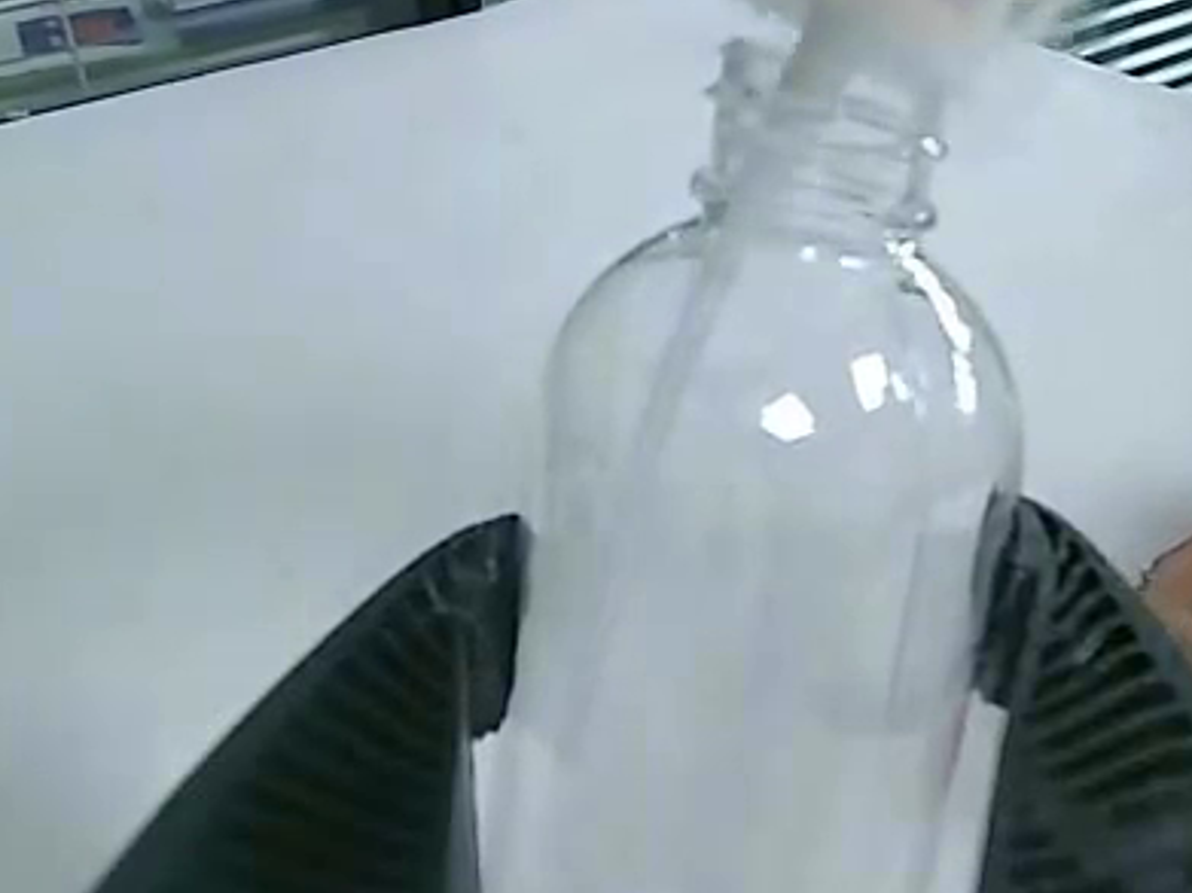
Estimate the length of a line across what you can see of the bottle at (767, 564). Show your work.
Physical span ≈ 4.1 cm
Endpoints: (535, 533), (979, 594)
Span in pixels = sqrt((979 - 535)^2 + (594 - 533)^2) = 448 px
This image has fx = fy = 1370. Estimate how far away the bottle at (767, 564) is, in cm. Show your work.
Distance = focal length * physical span / span in pixels = 1370 * 4.1 / 448 = 12.5 cm
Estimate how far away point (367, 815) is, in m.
0.092
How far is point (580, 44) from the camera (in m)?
0.633
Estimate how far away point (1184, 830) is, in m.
0.090
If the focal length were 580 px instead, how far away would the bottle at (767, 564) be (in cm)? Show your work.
Distance = focal length * physical span / span in pixels = 580 * 4.1 / 448 = 5.3 cm
